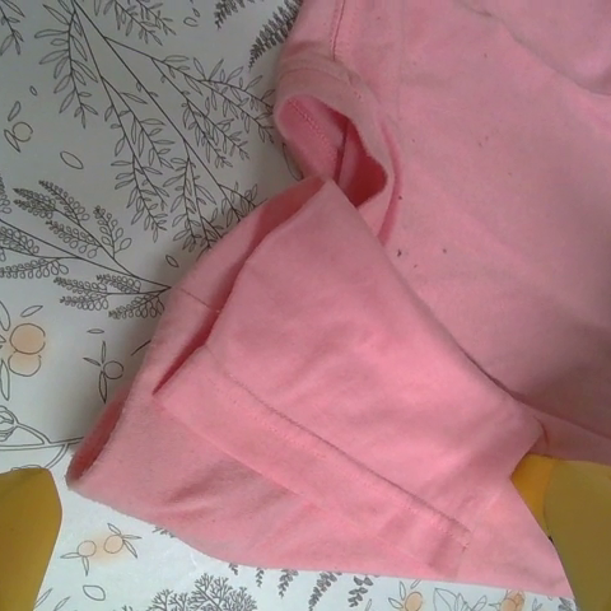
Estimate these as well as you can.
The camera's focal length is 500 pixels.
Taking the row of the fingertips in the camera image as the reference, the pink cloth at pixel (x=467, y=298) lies above it.
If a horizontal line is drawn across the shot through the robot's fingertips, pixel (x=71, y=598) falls below it.
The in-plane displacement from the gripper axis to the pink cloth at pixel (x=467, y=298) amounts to 8.5 cm right and 3.2 cm down.
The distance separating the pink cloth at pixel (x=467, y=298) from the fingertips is 17.9 cm.
